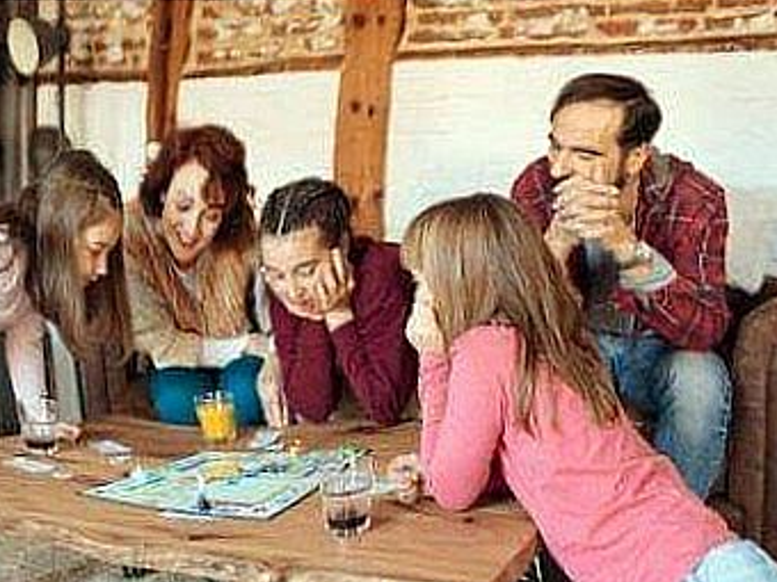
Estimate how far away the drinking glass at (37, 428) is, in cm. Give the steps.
Endpoints: (43, 397), (45, 454)
Physical size ≈ 10.3 cm
Apparent size = √((45 − 43)² + (454 − 397)²) = 57 px
Focal length ≈ 1250 px
Depth = focal length × physical size / apparent size = 1250 × 10.3 / 57 = 225.9 cm
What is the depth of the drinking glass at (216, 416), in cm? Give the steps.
Endpoints: (217, 390), (217, 443)
Physical size ≈ 10.0 cm
Apparent size = 443 − 390 = 53 px
Depth = focal length × physical size / apparent size = 1250 × 10.0 / 53 = 235.8 cm
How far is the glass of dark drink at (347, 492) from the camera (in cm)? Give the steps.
Endpoints: (347, 460), (347, 538)
Physical size ≈ 10.6 cm
Apparent size = 538 − 460 = 78 px
Depth = focal length × physical size / apparent size = 1250 × 10.6 / 78 = 169.9 cm
